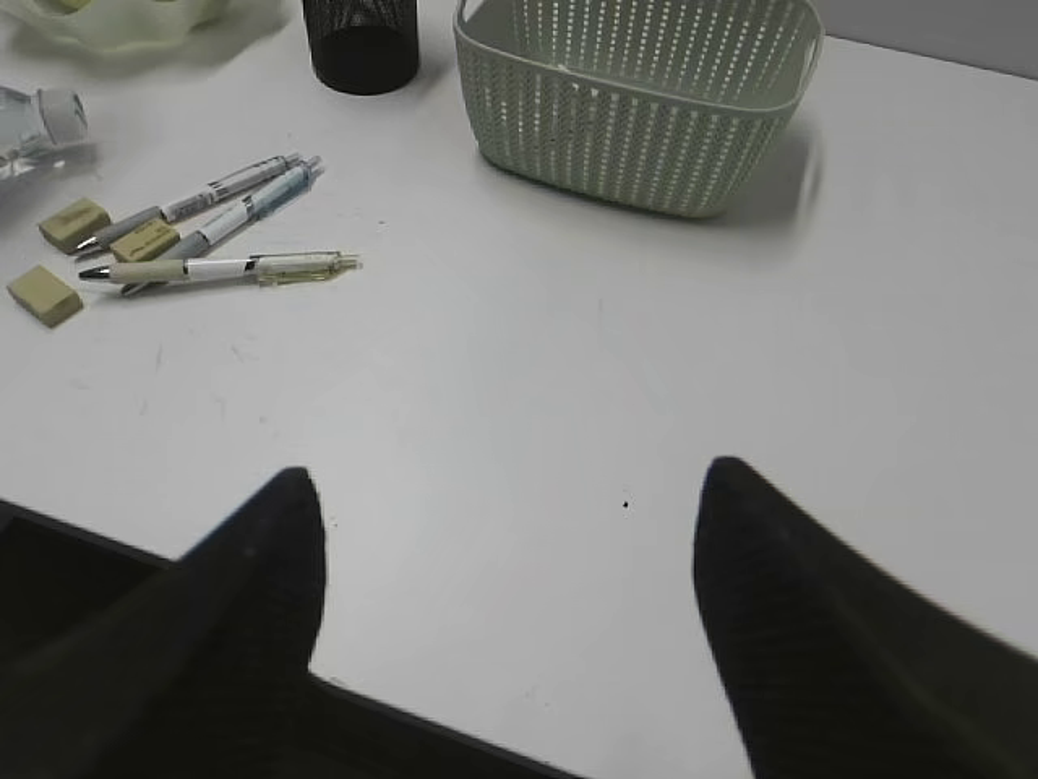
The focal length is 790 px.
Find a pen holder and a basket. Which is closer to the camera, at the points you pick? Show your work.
Pen holder: at (362, 39), depth ≈ 53.2 cm
Basket: at (643, 104), depth ≈ 42.9 cm
Depths: 42.9 < 53.2
Closer to the camera: basket
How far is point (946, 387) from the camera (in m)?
0.423
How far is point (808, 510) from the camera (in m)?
0.375
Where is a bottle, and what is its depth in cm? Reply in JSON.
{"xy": [41, 122], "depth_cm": 50.5}
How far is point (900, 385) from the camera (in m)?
0.422
